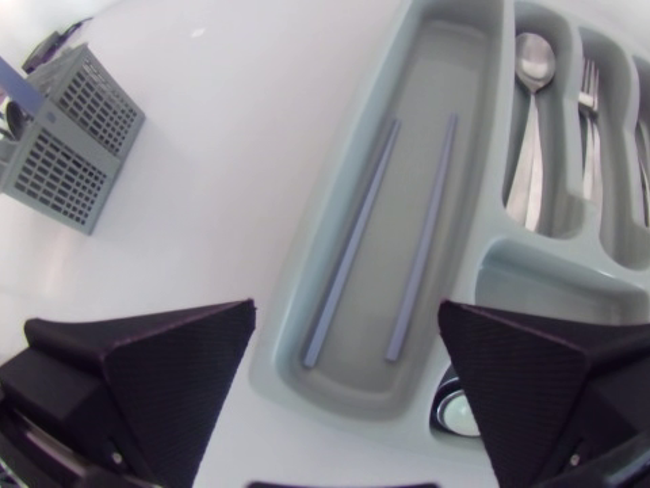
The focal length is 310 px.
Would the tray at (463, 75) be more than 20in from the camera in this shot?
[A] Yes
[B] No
B
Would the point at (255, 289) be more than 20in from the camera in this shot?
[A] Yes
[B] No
B
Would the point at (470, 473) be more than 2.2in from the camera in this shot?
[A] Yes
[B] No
A
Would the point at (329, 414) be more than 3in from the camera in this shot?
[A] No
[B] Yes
B
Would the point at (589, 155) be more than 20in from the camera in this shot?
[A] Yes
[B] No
B
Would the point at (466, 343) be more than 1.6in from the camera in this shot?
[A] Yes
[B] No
A
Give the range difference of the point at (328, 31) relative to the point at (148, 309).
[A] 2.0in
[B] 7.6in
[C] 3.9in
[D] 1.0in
A
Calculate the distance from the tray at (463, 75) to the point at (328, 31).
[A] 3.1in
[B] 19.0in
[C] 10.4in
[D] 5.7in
D
